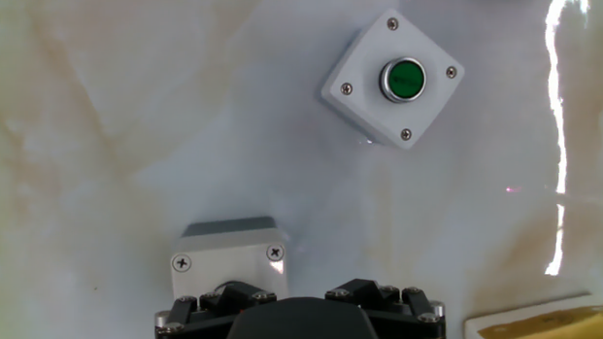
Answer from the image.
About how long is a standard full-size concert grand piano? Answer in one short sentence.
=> A concert grand piano is about 2.7 metres long.
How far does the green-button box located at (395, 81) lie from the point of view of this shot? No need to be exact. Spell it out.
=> twenty-nine centimetres
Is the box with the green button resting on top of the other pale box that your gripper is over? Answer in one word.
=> No
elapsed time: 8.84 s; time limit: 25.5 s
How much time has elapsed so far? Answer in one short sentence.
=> 8.84 s have elapsed so far.
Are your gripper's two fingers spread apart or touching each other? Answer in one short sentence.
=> Your gripper's two fingers are spread apart.
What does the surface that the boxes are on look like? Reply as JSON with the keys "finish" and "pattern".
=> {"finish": "glossy", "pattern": "marbled"}
